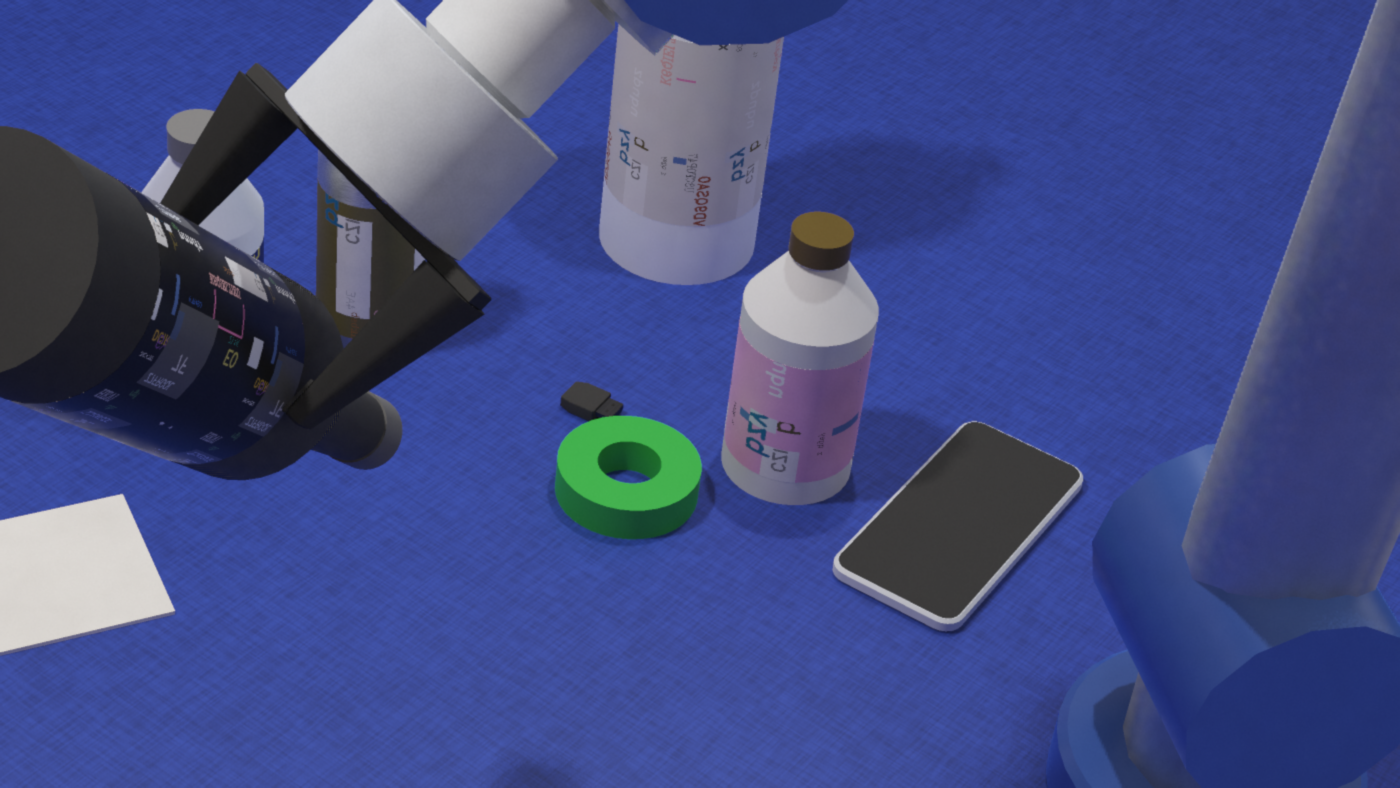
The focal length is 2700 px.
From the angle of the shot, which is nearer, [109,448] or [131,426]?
[131,426]

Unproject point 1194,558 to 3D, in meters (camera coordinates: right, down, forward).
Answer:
(0.205, 0.068, 1.119)

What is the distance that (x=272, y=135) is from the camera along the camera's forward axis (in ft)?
3.093

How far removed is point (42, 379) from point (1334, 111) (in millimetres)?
1093

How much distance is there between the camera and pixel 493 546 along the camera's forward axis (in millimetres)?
1310

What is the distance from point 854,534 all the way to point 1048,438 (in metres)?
0.137

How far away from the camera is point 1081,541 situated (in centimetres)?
135.6

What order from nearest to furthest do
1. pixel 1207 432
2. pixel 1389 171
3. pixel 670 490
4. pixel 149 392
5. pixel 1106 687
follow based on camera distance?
1. pixel 149 392
2. pixel 1389 171
3. pixel 1106 687
4. pixel 670 490
5. pixel 1207 432

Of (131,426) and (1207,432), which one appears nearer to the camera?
(131,426)

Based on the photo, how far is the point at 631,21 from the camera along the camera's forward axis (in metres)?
0.898

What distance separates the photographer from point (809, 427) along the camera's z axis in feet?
4.343

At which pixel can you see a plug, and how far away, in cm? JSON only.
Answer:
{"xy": [589, 402], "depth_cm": 138.9}

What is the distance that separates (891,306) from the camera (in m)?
1.493

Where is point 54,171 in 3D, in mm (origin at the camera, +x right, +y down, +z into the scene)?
(-189, -65, 790)

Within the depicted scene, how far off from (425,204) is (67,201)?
0.470 feet

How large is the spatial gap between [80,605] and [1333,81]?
2.928 ft

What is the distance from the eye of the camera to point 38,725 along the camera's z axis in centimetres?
119.0

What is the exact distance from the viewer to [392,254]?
1368 millimetres
